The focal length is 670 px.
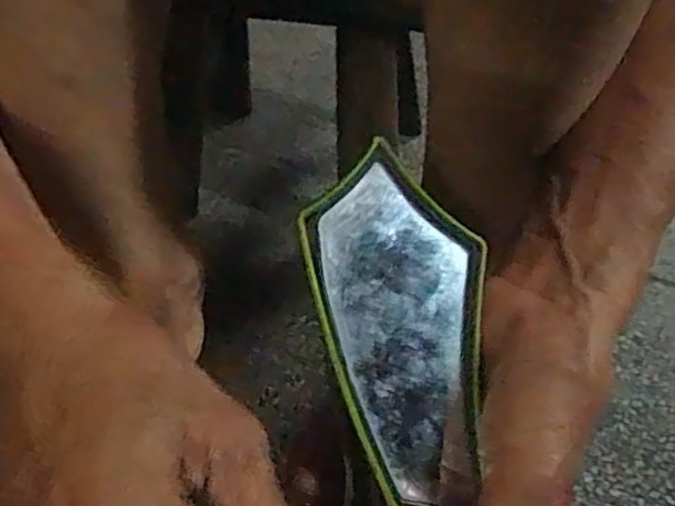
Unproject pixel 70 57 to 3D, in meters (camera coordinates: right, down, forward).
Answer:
(-0.092, -0.067, 0.255)

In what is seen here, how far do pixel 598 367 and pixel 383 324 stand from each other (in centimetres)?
7.4

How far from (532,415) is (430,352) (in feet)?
0.139

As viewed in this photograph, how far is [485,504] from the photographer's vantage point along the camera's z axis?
208 millimetres

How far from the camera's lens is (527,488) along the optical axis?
0.664 feet

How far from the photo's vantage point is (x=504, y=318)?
23.3cm

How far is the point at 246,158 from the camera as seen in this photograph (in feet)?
2.046

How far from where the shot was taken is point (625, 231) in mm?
237

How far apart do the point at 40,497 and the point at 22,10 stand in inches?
6.10

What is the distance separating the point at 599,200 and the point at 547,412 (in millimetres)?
82

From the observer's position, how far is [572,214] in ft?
0.794

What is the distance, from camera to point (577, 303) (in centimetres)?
22.1

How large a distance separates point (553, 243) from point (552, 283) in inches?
0.67

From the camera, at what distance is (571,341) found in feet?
0.705

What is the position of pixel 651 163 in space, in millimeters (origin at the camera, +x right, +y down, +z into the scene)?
(120, -33, 250)

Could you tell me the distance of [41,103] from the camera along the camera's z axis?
10.21 inches

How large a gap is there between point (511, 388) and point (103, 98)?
18.6 cm

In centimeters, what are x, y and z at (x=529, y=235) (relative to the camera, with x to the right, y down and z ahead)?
(7.3, -0.6, 24.7)
